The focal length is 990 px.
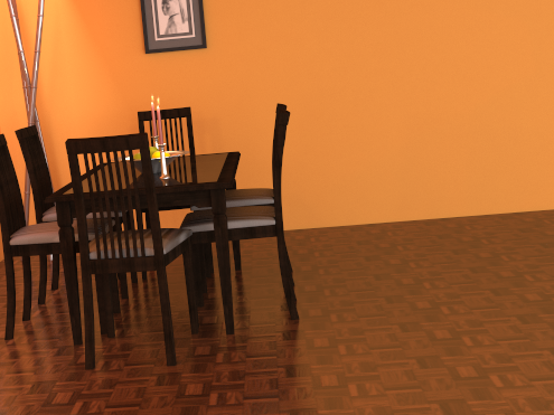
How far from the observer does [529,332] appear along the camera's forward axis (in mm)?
3493

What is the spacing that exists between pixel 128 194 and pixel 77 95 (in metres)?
2.59

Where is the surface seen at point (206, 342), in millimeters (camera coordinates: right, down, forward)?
(-259, 494, 3640)

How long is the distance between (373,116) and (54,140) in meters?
1.88

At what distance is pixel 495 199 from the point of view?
19.3ft

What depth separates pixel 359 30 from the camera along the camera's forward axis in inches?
225

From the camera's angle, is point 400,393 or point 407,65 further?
point 407,65

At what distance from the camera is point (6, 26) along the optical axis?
569 cm

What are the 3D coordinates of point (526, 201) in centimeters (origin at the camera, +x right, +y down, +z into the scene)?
(143, -4, 589)

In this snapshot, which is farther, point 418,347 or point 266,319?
point 266,319

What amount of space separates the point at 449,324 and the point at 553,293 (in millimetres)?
574

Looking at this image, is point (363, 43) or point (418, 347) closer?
point (418, 347)

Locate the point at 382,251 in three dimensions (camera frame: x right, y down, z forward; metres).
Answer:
(0.52, 0.22, 5.07)

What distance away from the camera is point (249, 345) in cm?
357

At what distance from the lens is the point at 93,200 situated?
334 cm

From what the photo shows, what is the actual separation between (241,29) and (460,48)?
126 centimetres

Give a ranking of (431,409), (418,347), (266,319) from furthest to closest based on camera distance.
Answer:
(266,319)
(418,347)
(431,409)

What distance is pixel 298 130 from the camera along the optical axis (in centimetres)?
581

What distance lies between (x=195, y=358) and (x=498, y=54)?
311 centimetres

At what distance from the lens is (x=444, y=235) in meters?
5.36

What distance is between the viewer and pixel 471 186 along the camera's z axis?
5870 millimetres

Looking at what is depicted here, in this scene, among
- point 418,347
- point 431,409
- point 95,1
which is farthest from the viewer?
point 95,1

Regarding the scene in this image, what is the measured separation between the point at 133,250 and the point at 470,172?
2.98 m
